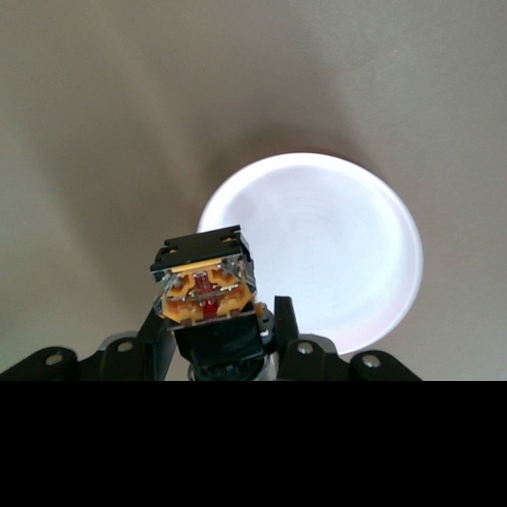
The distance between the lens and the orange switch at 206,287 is 12.9 centimeters.
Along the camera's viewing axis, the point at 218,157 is 32.3 centimeters out.
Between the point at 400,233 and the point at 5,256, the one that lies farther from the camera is the point at 5,256.
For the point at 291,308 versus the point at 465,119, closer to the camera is the point at 291,308.
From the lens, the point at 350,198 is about 30.4 centimeters away.
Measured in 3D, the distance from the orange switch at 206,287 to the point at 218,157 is 20.3 centimeters.
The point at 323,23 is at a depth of 27.7 centimeters.
